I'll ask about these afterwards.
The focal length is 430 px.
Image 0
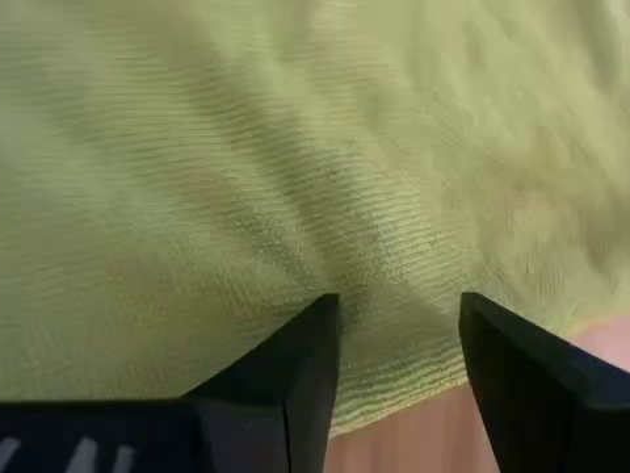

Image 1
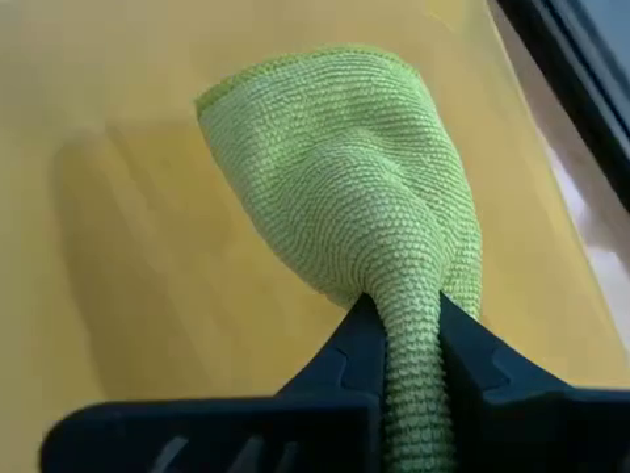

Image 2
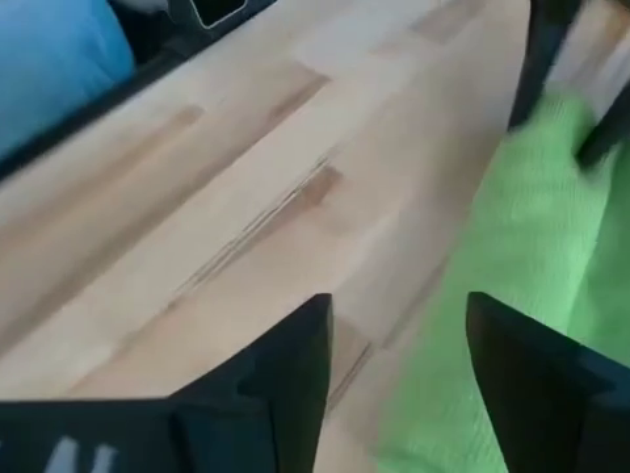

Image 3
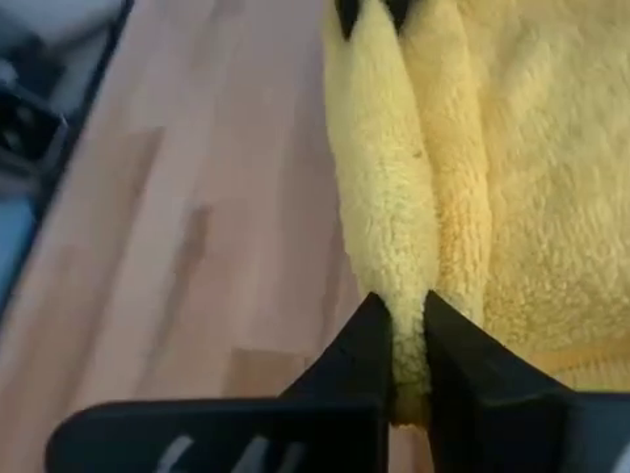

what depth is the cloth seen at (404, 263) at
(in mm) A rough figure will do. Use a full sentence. Measured from the camera, the cloth seen at (404, 263) is 102 millimeters away.
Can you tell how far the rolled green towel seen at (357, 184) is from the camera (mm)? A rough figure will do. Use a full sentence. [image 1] The distance between the camera and the rolled green towel seen at (357, 184) comes out to 105 millimeters.
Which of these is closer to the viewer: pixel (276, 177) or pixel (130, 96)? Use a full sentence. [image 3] From the camera's viewpoint, the closer of pixel (276, 177) and pixel (130, 96) is pixel (276, 177).
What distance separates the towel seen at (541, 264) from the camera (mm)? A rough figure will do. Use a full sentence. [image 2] Seen from the camera, the towel seen at (541, 264) lies at a depth of 167 millimeters.
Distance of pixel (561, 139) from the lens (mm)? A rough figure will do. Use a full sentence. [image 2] Pixel (561, 139) lies at roughly 195 millimeters from the camera.
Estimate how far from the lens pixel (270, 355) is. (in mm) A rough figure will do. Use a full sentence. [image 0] From where the picture was taken, pixel (270, 355) is about 73 millimeters away.
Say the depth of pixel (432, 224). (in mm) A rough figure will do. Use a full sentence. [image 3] Pixel (432, 224) appears at a camera distance of 111 millimeters.
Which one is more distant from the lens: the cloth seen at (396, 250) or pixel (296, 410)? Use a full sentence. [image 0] Between the cloth seen at (396, 250) and pixel (296, 410), the one lying at greater depth is the cloth seen at (396, 250).
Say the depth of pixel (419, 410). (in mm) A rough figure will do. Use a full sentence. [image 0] In camera coordinates, pixel (419, 410) has a depth of 120 millimeters.
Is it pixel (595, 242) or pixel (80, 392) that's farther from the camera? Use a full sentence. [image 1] Of pixel (595, 242) and pixel (80, 392), the more remote from the camera is pixel (595, 242).
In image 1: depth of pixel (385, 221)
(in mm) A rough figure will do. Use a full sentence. The estimated depth of pixel (385, 221) from the camera is 97 millimeters.
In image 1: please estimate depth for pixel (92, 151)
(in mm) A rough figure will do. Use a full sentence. The estimated depth of pixel (92, 151) from the camera is 185 millimeters.
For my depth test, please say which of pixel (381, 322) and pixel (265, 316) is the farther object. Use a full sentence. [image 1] Comparing how far pixel (381, 322) and pixel (265, 316) are from the camera, the farther is pixel (265, 316).
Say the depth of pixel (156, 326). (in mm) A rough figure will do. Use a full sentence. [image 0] Pixel (156, 326) appears at a camera distance of 107 millimeters.
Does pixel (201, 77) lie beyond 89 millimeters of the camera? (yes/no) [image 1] yes
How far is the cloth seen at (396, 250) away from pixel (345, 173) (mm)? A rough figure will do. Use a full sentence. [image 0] The estimated distance from pixel (345, 173) to the cloth seen at (396, 250) is 27 millimeters.
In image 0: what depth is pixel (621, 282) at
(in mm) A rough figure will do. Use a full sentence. Pixel (621, 282) lies at roughly 140 millimeters from the camera.
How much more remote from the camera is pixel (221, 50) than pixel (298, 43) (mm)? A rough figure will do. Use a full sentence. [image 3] The distance from the camera to pixel (221, 50) minus the distance to pixel (298, 43) comes out to 41 millimeters.
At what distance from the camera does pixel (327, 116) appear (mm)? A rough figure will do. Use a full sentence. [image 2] The depth at pixel (327, 116) is 250 millimeters.
